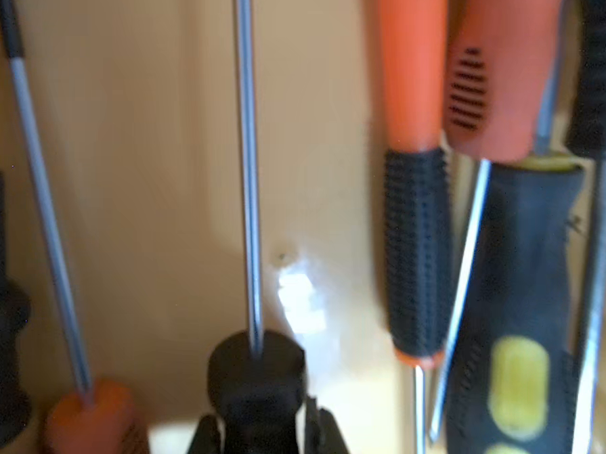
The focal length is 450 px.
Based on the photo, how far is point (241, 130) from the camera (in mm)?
79

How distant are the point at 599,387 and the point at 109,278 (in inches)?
4.12

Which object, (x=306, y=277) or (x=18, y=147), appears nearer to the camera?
(x=18, y=147)

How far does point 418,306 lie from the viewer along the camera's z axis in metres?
0.098

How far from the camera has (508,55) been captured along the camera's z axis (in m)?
0.079

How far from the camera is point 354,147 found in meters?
0.092

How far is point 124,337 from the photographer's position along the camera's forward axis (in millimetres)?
92

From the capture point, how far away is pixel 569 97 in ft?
0.314

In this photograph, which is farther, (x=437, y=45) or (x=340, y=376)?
(x=340, y=376)

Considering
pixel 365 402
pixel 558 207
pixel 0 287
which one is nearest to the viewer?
pixel 0 287

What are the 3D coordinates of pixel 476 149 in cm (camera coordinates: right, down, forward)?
(3.2, -1.4, 8.7)

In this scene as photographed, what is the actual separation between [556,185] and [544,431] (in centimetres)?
4.7

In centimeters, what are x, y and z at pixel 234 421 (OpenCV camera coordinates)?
(-1.2, 3.1, 8.3)

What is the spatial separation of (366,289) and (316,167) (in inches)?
1.16

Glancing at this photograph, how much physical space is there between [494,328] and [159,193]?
0.238ft

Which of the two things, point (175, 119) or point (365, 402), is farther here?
point (365, 402)

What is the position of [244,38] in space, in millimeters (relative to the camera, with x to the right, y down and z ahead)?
(-10, -31, 75)

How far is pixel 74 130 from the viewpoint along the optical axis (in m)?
0.075

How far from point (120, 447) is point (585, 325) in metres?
0.096

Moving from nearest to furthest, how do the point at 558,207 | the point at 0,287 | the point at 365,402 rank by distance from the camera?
the point at 0,287, the point at 558,207, the point at 365,402

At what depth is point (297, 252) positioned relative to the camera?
96mm

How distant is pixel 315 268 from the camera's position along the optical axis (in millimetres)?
99
